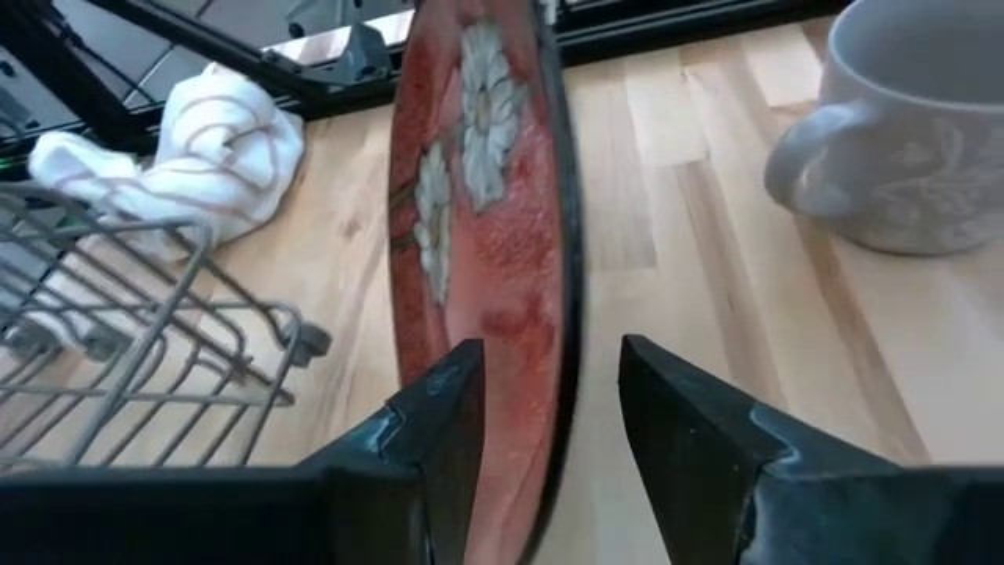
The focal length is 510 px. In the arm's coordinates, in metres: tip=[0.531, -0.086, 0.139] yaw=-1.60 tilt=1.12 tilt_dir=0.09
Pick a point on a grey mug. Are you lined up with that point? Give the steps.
Grey mug: pixel (913, 132)
Where the gripper would land, going straight down: (606, 553)
Gap right in the picture ≈ 0.149 m
Gap up in the picture ≈ 0.123 m
Picture right, in the arm's axes = (cos(yaw), sin(yaw)) = (cos(-1.60), sin(-1.60)) = (-0.029, -1.000)
Picture up, in the arm's axes = (-sin(yaw), cos(yaw)) = (1.000, -0.029)
Move = gap right × picture right + gap up × picture up = 0.149 × (-0.029, -1.000) + 0.123 × (1.000, -0.029) = (0.119, -0.153) m
New position = tip + move = (0.531, -0.086) + (0.119, -0.153) = (0.650, -0.239) m
Distance to move = √(0.119² + (-0.153)²) = 0.194 m
Lined up (within 0.02 m)? 0.194 ≥ 0.02, so no
